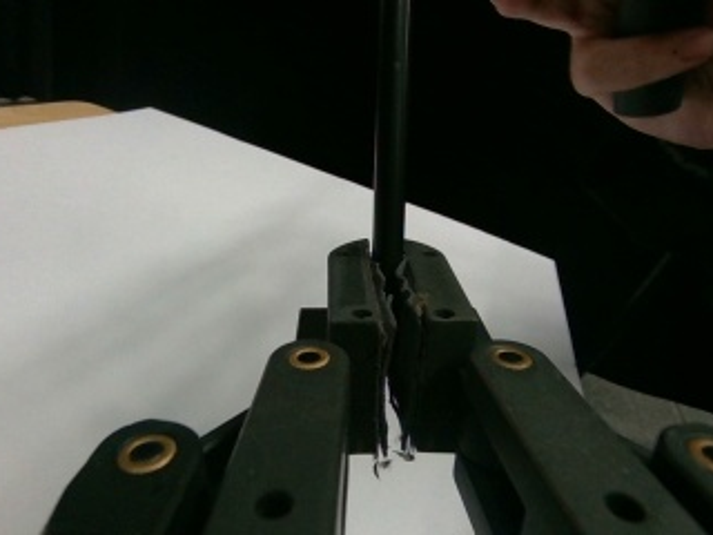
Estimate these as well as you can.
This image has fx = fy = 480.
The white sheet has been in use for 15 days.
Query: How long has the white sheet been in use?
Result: 15 days
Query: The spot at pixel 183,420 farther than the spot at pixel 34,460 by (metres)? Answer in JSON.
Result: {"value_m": 0.034}
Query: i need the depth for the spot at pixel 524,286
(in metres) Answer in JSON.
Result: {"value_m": 0.439}
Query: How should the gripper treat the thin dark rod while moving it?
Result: Keep a firm, steady grip
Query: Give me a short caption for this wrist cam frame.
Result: Gripper holding a dark rod upright
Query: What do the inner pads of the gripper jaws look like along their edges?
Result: They look ragged and torn, with frayed bits sticking out.
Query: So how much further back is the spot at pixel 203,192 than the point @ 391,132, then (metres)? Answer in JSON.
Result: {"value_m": 0.305}
